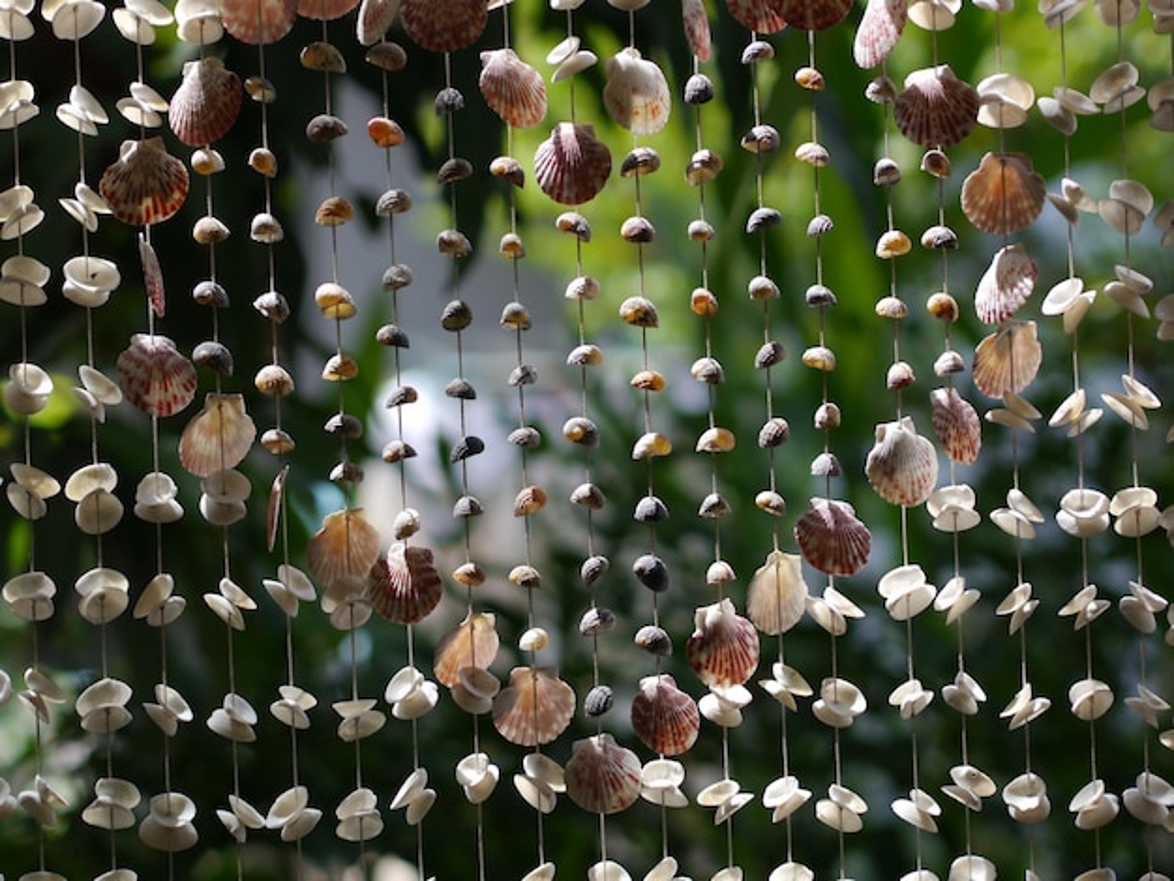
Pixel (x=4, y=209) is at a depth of 103.2cm.
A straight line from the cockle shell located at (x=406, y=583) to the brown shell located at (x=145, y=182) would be 20.3cm long.
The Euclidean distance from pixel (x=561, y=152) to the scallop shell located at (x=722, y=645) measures 22.4cm.
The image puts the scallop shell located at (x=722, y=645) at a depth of 104.9cm.
